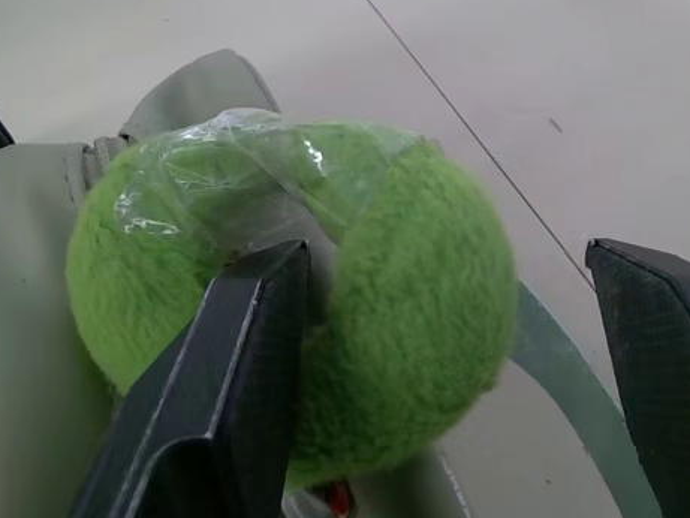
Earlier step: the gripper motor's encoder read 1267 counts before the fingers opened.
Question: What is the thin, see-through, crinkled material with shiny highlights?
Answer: Clear plastic wrapping

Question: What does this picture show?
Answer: A fuzzy green, ring-shaped plush item partly covered in clear plastic sits between two black gripper fingers, with grey-green material beside it and a pale surface behind.

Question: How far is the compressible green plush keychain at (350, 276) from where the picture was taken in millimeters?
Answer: 91 mm

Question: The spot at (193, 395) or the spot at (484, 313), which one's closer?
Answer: the spot at (193, 395)

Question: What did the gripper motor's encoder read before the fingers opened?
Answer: It read 1267 counts.

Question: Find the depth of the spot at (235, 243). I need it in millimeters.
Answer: 103 mm

